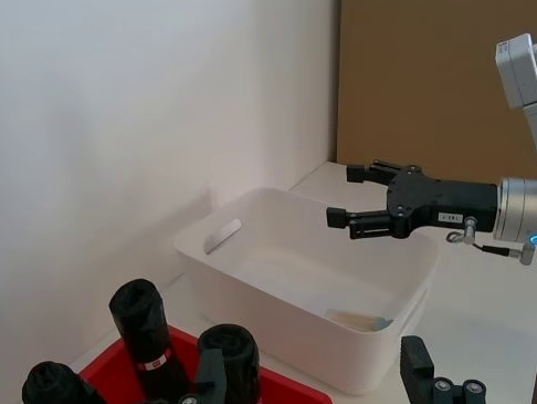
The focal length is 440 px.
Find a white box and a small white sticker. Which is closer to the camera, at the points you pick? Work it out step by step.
White box: at (286, 269), depth ≈ 67.4 cm
Small white sticker: at (443, 217), depth ≈ 38.6 cm
Depths: 38.6 < 67.4
Answer: small white sticker
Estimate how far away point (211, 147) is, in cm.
65.9
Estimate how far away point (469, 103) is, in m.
0.789
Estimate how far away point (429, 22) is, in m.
0.763
